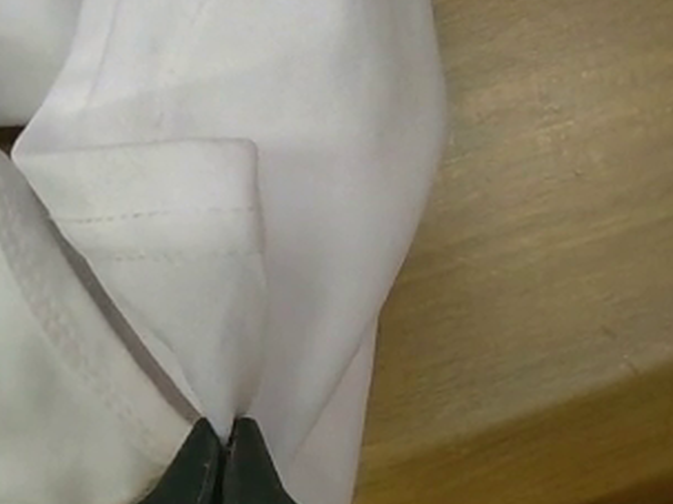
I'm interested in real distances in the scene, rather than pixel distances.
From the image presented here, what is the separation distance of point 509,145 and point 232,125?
0.286ft

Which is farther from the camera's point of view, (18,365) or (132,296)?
(18,365)

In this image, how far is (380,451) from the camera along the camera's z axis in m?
0.225

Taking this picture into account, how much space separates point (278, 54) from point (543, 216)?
9.1 centimetres

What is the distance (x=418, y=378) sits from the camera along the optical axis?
0.224m

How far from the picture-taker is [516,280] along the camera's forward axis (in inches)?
8.78

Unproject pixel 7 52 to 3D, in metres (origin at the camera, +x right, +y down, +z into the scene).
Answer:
(-0.074, -0.045, 0.195)

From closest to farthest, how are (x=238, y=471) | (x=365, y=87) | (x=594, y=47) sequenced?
(x=238, y=471) < (x=365, y=87) < (x=594, y=47)

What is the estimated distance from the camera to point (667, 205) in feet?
0.725

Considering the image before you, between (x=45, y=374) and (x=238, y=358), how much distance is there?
0.080 metres

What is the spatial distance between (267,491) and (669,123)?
15.7 centimetres

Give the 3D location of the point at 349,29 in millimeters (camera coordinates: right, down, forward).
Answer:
(2, -40, 161)

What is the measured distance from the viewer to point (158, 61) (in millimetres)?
164

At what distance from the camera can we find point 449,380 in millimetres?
224

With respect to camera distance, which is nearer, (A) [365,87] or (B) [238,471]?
(B) [238,471]

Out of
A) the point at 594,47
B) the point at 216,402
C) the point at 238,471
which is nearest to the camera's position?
the point at 238,471

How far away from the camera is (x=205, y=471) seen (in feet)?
0.379

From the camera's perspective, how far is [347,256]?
6.38 inches

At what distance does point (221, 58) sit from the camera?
163 millimetres

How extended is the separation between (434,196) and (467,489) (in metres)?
0.075

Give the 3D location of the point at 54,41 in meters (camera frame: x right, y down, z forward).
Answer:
(-0.063, -0.047, 0.194)

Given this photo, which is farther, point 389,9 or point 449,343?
point 449,343
